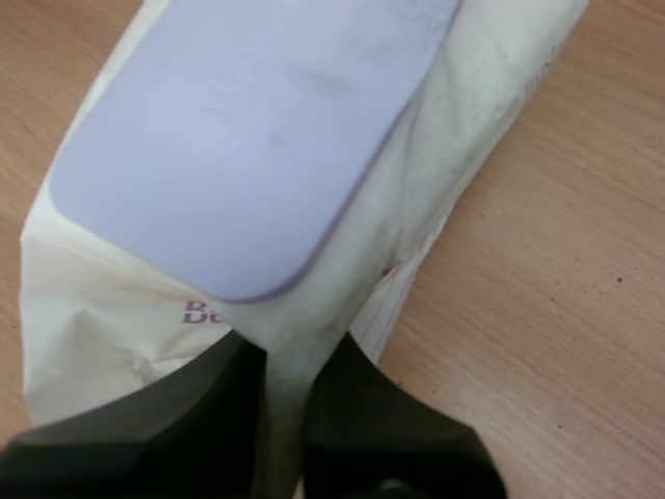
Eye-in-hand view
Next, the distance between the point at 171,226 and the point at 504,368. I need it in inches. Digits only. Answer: 4.5
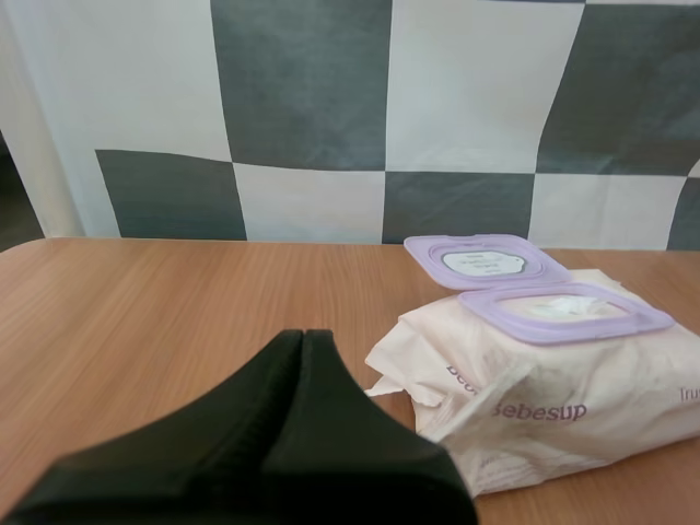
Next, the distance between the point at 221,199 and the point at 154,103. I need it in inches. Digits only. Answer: 4.3
